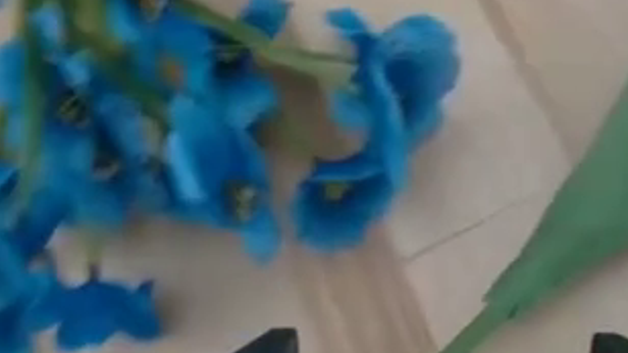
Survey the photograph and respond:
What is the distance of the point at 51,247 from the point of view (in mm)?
190

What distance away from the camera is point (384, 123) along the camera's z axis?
0.14 m

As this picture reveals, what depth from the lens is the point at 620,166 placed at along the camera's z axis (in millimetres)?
133

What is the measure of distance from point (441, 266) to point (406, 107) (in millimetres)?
37

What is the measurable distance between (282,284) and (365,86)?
54 mm

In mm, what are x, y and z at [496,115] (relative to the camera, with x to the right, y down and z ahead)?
(43, -14, 153)

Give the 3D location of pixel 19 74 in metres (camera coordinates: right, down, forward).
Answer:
(-0.060, -0.021, 0.145)

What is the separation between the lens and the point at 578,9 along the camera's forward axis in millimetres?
153

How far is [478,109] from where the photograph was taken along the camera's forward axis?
15.6 centimetres

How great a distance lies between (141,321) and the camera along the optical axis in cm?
16.7

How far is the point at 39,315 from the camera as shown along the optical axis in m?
0.17

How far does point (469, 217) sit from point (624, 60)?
1.96 inches

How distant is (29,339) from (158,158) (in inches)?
3.00

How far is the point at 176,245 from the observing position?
7.01 inches

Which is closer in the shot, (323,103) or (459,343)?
(459,343)

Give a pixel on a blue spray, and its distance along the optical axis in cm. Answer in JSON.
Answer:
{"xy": [80, 135], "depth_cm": 14.4}
